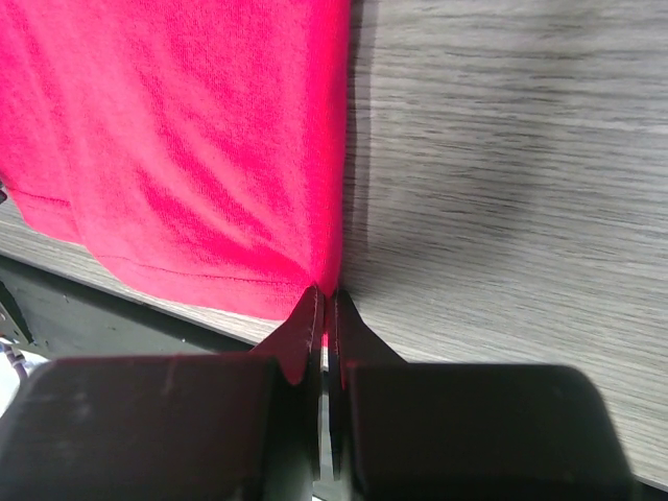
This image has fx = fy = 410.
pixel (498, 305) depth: 12 centimetres
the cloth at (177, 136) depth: 13 centimetres
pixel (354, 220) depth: 13 centimetres
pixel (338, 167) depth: 12 centimetres
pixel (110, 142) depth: 15 centimetres
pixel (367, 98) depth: 11 centimetres
